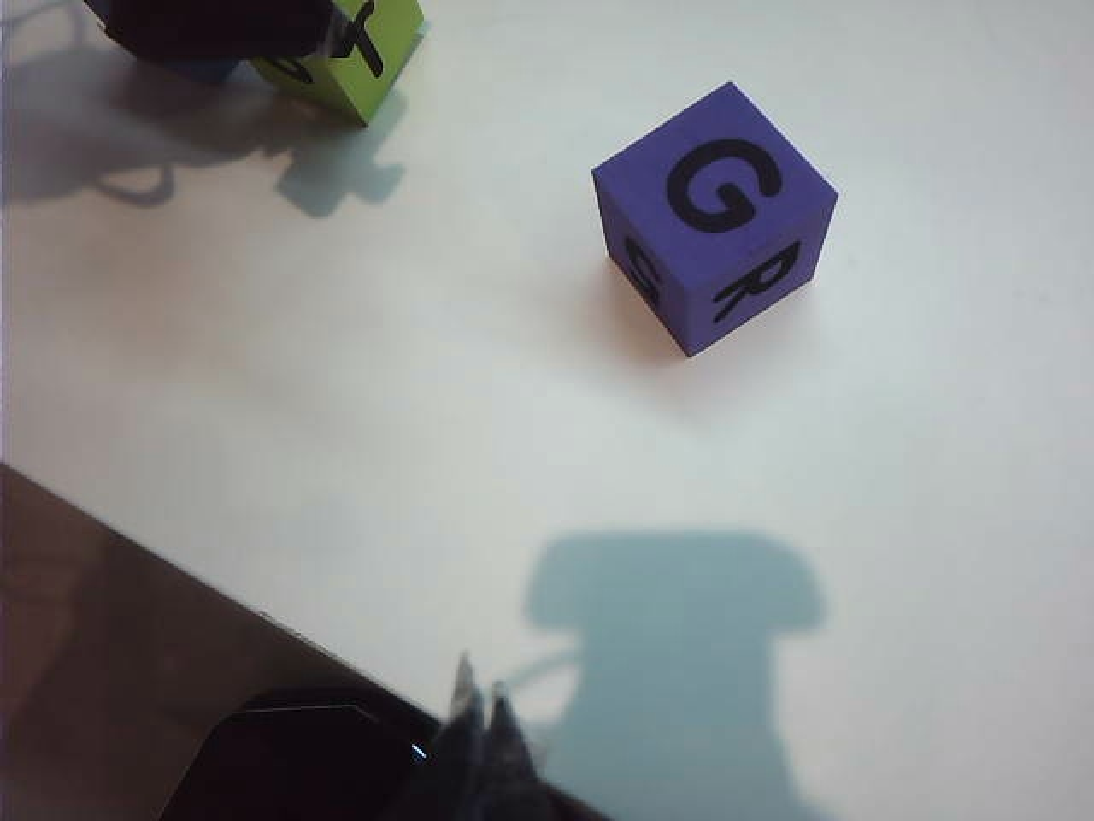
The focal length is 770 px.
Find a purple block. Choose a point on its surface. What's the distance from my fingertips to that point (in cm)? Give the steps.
Where the fingertips would meet: pixel (484, 710), depth ≈ 9.6 cm
Purple block: pixel (715, 212), depth ≈ 21.9 cm
Forward = object depth - fingertip depth = 21.9 - 9.6 = 12.3 cm
Right of the fingertips ≈ 5.4 cm
Down from the fingertips ≈ -9.2 cm
Distance = √(forward² + right² + down²) = √(12.3² + 5.4² + (-9.2)²) = 16.3 cm
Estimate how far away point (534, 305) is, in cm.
27.4
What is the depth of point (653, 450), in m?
0.250
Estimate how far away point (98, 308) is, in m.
0.304
